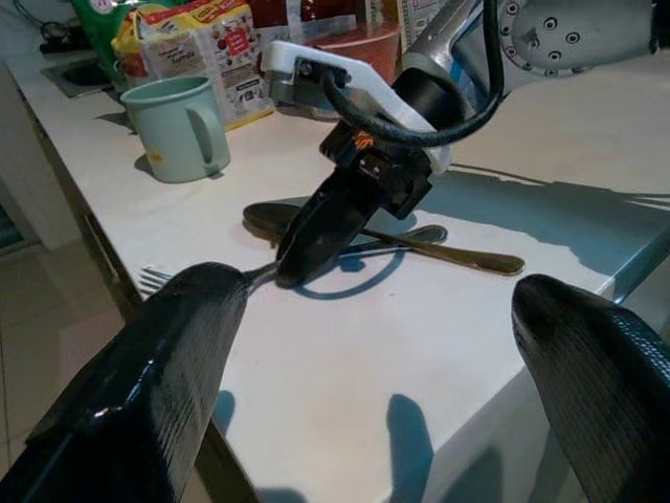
> Compute the depth of the surface at x=580, y=151 in camera coordinates.
0.34 meters
> Need depth of the spoon at x=460, y=255 from the camera.
0.25 meters
> Can you measure the spoon at x=460, y=255 to the surface at x=365, y=72?
0.12 meters
> What's the distance to the surface at x=218, y=305 from the camera position?
0.08 meters
> Which is closer to where the photo was taken from, the surface at x=267, y=35 or the surface at x=409, y=174?
the surface at x=409, y=174
> Is the surface at x=263, y=39 in front of the surface at x=365, y=72, as seen from the camera?
no
> What is the distance between the camera and the surface at x=477, y=431?
0.18 meters
